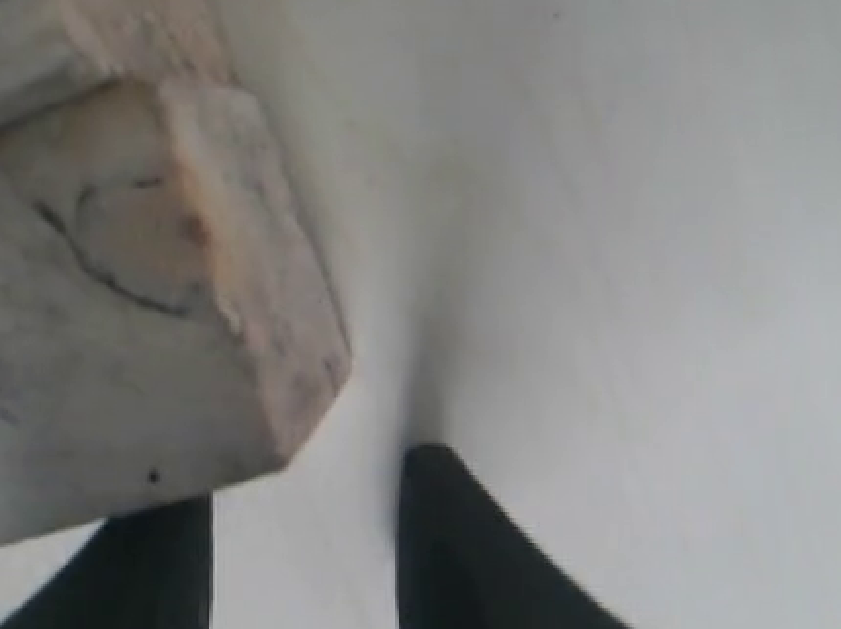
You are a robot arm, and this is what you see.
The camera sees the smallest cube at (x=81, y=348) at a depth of nine centimetres.
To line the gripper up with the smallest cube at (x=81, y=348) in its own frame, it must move three centimetres up.
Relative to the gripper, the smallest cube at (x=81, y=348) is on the left.
